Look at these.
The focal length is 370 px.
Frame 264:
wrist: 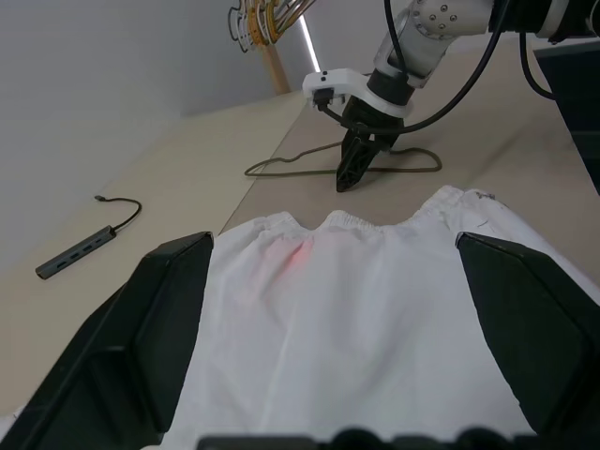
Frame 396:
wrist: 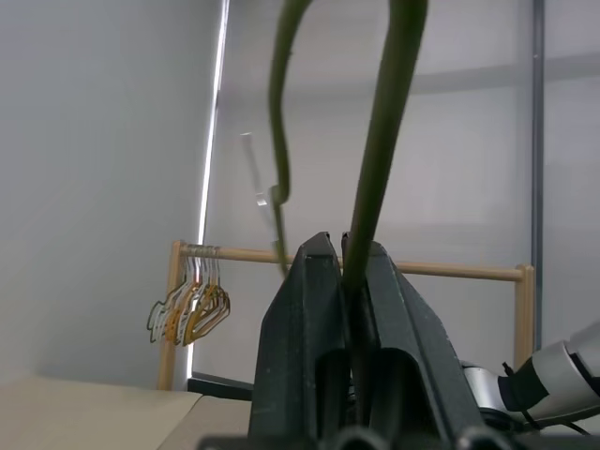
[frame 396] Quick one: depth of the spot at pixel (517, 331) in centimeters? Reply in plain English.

74.9 cm.

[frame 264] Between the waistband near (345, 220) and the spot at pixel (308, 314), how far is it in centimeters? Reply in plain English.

Close to 10.4 cm.

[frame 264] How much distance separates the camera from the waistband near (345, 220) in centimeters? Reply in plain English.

About 33.6 cm from the camera.

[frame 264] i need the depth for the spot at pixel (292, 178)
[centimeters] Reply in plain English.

The camera is 49.4 cm from the spot at pixel (292, 178).

